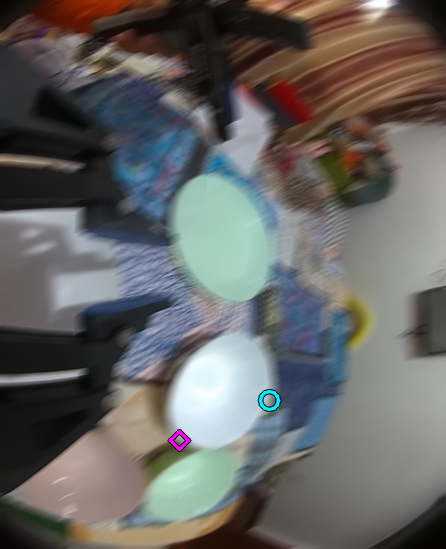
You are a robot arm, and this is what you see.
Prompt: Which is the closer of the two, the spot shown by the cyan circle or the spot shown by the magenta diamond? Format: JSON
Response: {"result": "spot shown by the magenta diamond"}

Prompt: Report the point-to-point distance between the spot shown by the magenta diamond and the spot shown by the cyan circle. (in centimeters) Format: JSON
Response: {"result_cm": 25.3}

